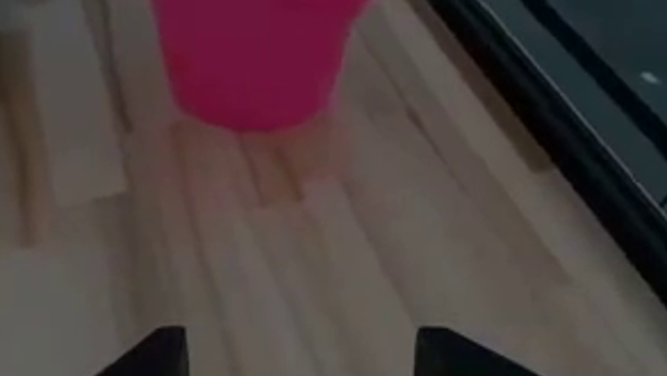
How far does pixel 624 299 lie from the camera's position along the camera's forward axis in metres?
0.400

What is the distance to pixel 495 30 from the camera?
21.04 inches

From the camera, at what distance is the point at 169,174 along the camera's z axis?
0.422 meters

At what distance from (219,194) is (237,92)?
6.2 cm

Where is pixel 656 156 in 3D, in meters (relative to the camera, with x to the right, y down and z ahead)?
(0.731, -0.070, 1.806)

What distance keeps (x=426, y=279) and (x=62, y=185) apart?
0.208 meters

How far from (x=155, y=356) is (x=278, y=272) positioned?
29.5 cm

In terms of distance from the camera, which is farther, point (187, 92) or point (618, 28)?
point (618, 28)

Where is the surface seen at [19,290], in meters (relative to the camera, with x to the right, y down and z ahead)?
(-0.159, 0.051, 0.354)

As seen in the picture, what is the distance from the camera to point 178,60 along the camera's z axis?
432mm

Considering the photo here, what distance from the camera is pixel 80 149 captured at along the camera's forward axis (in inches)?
16.87

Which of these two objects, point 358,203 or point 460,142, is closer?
point 358,203

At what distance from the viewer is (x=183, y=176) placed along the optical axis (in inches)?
16.62

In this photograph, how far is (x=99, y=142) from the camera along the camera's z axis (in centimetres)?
43.3

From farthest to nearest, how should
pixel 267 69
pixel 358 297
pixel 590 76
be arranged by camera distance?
1. pixel 590 76
2. pixel 267 69
3. pixel 358 297

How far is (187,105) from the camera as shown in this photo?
1.497 ft

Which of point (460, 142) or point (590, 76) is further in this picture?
point (590, 76)

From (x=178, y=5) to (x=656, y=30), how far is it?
206.3cm

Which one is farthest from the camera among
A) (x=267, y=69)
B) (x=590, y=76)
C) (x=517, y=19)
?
(x=517, y=19)

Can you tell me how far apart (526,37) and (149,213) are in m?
1.841

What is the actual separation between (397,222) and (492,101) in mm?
132

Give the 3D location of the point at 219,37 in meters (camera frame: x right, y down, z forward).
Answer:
(-0.063, -0.081, 0.399)

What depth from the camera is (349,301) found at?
1.234 ft
